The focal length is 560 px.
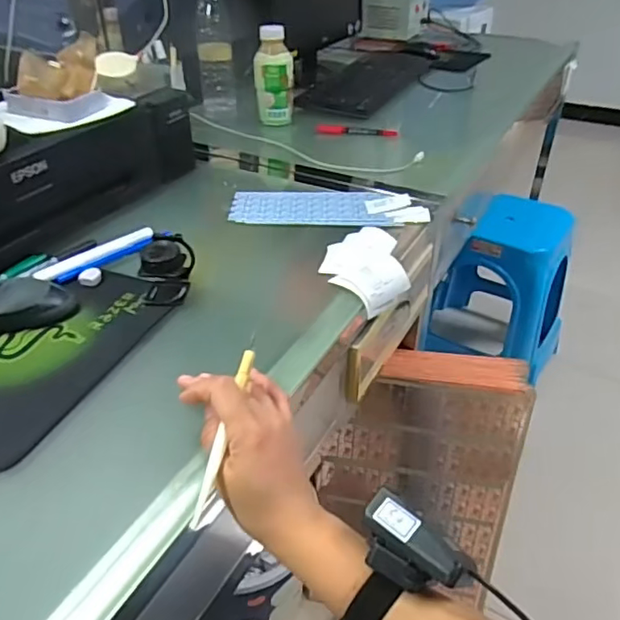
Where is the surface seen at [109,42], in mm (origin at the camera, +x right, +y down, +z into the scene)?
(-355, -473, 987)

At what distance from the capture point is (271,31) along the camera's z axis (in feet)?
3.20

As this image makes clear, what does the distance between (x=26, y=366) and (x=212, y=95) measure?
79.1 cm

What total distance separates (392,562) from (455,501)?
0.62 meters

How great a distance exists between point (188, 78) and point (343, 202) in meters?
0.53

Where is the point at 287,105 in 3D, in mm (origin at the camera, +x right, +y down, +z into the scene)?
(-42, -371, 1017)

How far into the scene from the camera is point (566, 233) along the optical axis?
4.579 ft

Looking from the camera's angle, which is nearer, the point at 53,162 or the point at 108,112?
the point at 53,162

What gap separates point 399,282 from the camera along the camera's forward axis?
1.942 ft

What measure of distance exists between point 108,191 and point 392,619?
2.028 feet

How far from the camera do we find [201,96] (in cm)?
111.4

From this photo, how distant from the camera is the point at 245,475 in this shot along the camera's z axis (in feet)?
1.22

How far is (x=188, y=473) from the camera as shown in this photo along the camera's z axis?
0.40 m

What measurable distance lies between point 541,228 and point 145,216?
103.3cm

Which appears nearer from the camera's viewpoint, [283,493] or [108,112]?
[283,493]

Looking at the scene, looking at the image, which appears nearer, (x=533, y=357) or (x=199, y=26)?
(x=199, y=26)

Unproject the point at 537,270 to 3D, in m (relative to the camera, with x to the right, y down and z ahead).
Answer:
(0.547, -0.096, 1.345)

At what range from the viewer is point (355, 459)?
3.001 feet

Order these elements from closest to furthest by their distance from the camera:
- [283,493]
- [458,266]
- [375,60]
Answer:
1. [283,493]
2. [375,60]
3. [458,266]

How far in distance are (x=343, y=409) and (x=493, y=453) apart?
1.168 feet

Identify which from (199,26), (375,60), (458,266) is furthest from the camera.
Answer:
(458,266)

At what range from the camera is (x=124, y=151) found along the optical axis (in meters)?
0.73

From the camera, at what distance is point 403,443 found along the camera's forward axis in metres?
0.88
